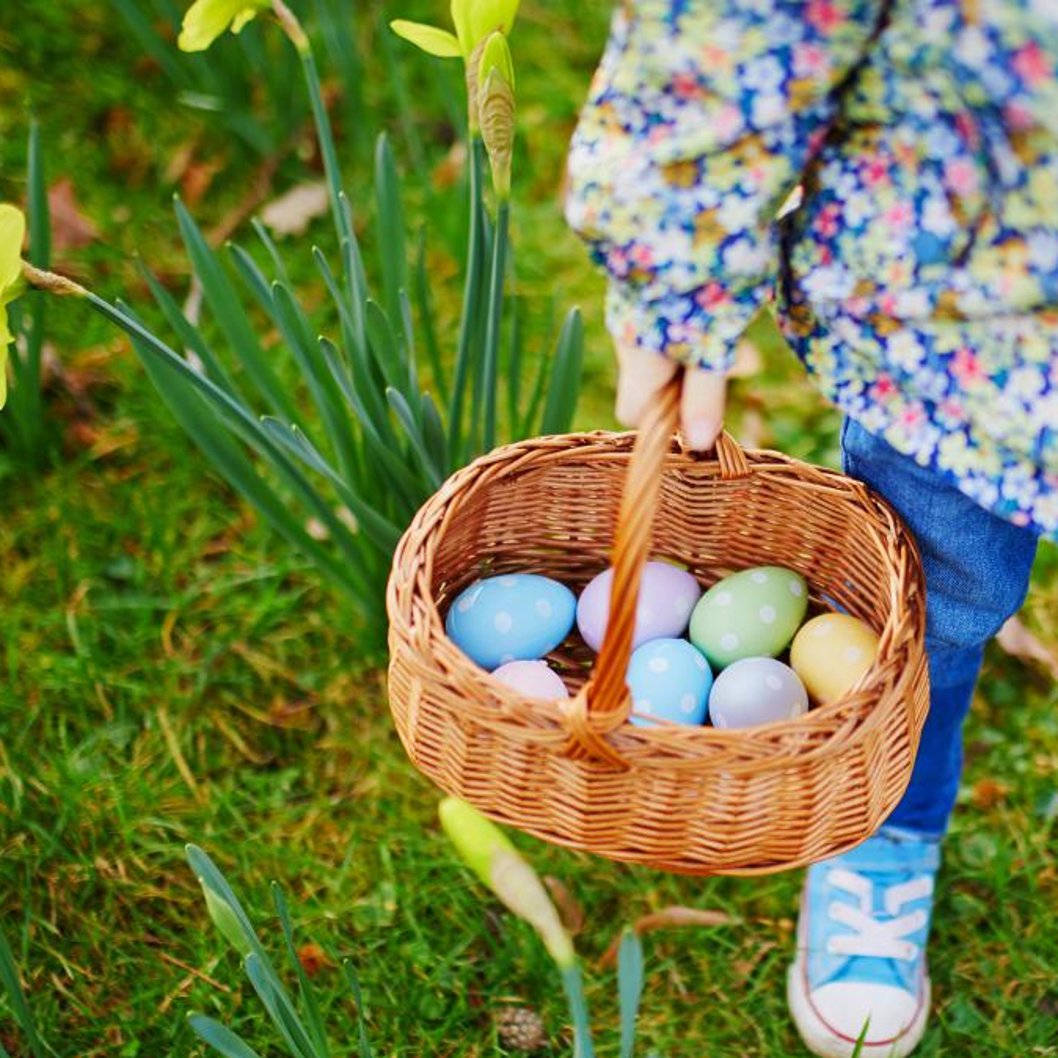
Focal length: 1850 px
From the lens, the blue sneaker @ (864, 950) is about 40 in away.
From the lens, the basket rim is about 30 in away.
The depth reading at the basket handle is 29 in.
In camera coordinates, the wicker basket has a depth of 29 in.
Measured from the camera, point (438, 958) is 41 in away.
